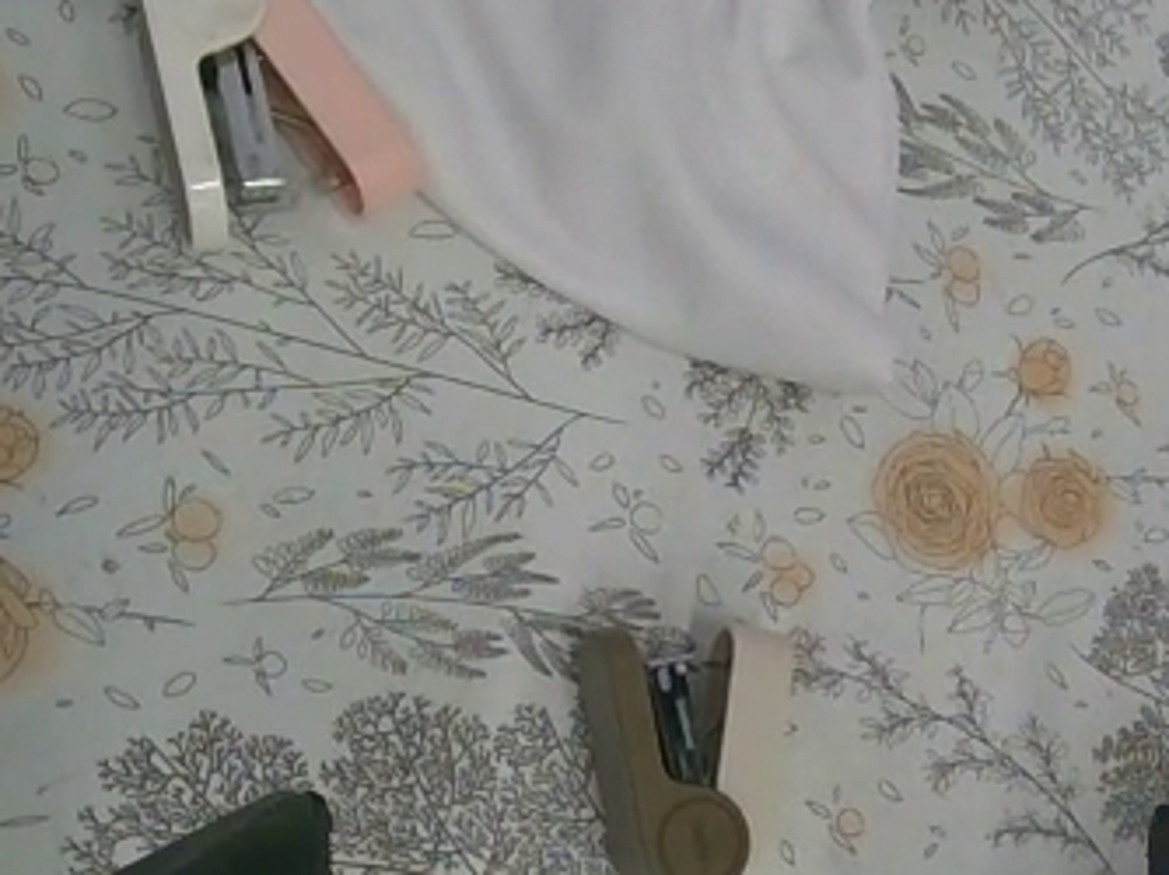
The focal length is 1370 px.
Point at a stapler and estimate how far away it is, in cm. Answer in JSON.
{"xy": [246, 64], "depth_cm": 30.5}
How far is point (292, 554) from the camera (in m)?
0.312
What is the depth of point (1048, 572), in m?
0.389
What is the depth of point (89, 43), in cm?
31.2
